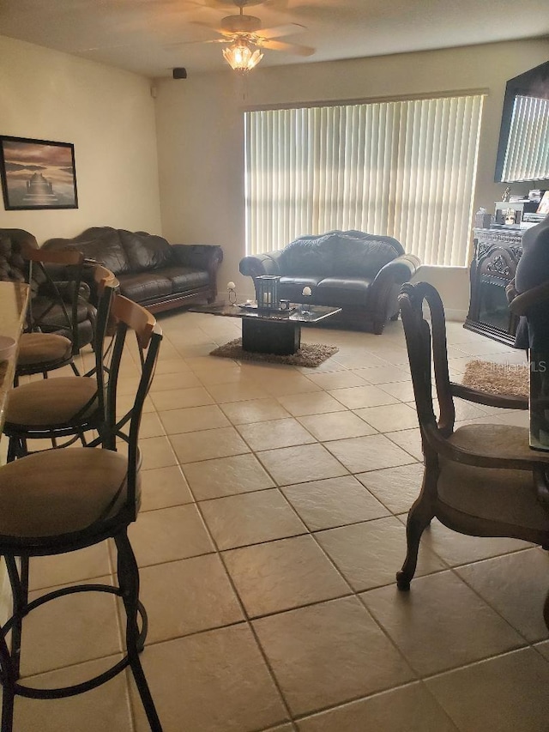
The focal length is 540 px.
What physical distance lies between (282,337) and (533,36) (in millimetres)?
3791

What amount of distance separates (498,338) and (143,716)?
4.75m

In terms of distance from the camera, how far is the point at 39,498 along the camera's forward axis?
1.25 m

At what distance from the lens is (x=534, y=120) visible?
4914 mm

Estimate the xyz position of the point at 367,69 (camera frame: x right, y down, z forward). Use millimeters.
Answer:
(1028, -3269, 6004)

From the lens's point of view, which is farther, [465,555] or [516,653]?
[465,555]

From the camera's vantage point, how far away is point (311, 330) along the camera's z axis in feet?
19.1

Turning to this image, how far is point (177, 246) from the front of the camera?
7.05m

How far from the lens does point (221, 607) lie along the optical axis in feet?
5.85

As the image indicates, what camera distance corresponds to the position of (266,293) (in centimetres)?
468

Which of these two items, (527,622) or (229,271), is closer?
(527,622)

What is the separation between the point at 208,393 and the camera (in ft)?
12.4

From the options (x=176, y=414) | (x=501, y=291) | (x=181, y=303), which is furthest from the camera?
(x=181, y=303)

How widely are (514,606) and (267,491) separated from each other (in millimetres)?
1109

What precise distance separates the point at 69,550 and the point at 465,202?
19.4 feet

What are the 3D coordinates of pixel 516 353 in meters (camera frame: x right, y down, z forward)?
(2.18, -0.12, 4.89)

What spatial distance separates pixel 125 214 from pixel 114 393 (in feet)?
18.9

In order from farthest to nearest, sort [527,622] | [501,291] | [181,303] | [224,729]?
[181,303] → [501,291] → [527,622] → [224,729]

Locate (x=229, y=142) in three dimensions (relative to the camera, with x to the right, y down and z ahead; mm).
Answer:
(-569, -2818, 6867)

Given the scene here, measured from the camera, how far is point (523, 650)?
1.61m

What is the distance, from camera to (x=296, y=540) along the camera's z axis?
215 cm

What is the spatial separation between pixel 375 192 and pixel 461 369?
2.89 meters
